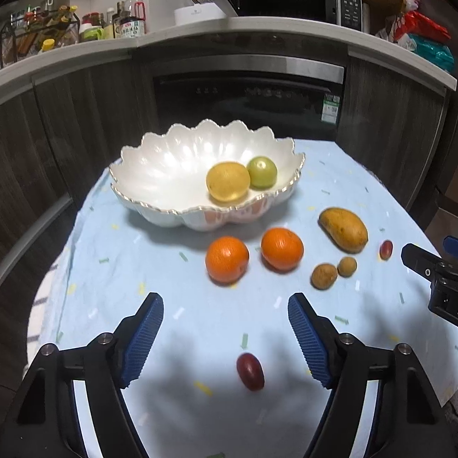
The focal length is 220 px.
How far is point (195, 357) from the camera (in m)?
0.163
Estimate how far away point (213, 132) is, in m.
0.384
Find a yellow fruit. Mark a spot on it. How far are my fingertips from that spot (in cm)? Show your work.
Where the fingertips would meet: pixel (224, 296), depth ~ 13.1 cm
Yellow fruit: pixel (227, 178), depth ~ 26.4 cm
Ahead = object depth - fingertip depth = 26.4 - 13.1 = 13.3 cm
Right of the fingertips ~ 0.3 cm
Down from the fingertips ~ -11.1 cm
Straight-line distance = sqrt(ahead**2 + right**2 + down**2) = sqrt(13.3**2 + 0.3**2 + (-11.1)**2) = 17.3 cm
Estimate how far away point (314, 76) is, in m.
0.403
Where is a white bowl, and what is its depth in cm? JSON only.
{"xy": [160, 177], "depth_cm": 34.4}
